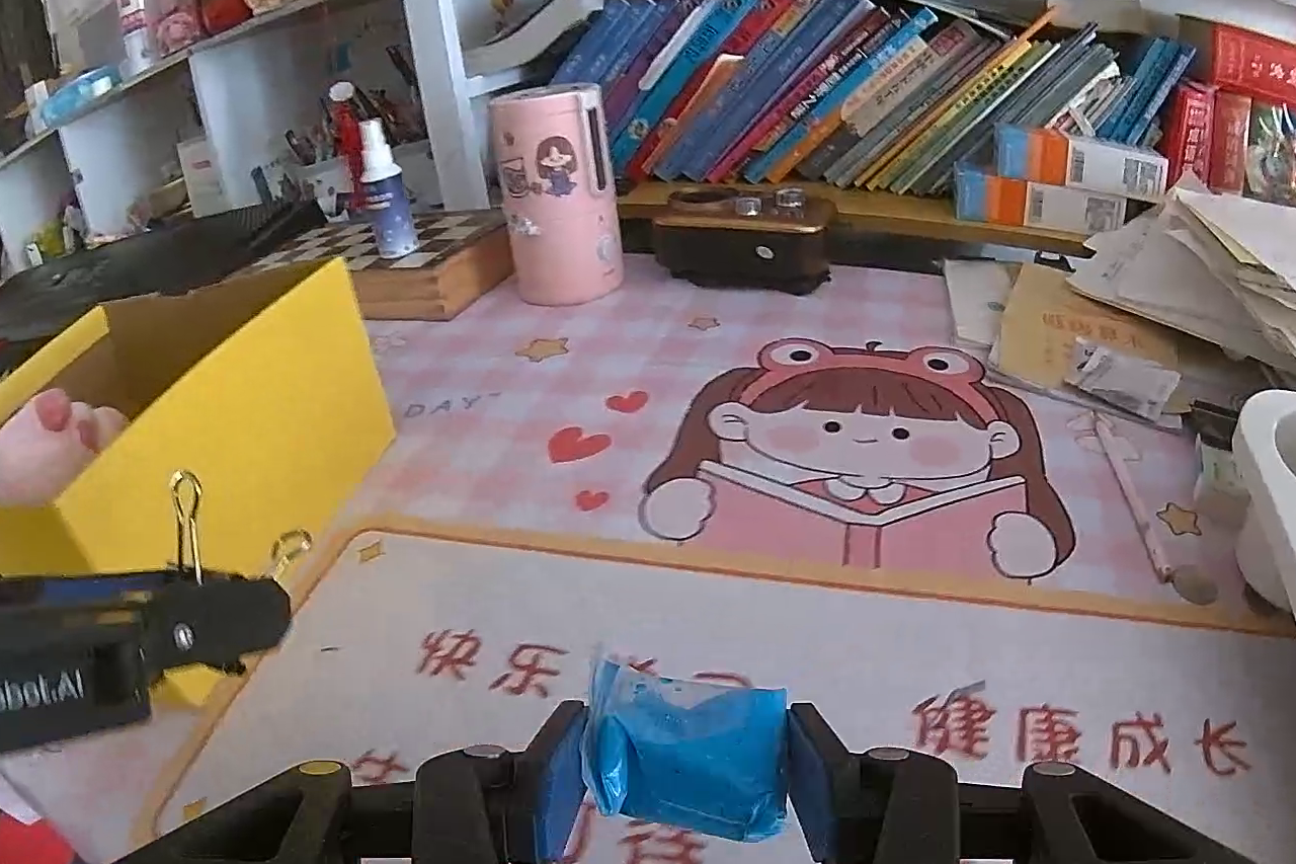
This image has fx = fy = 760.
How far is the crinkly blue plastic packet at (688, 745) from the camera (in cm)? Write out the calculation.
Real size ~ 2.5 cm
Endpoints: (674, 824), (700, 682)
Size in pixels = sqrt((700 - 674)**2 + (824 - 682)**2) = 144 px
Depth = focal length * real size / size in pixels = 760 * 2.5 / 144 = 13.2 cm
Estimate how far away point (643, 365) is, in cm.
45.9
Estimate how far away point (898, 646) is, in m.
0.28
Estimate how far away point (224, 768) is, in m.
0.25
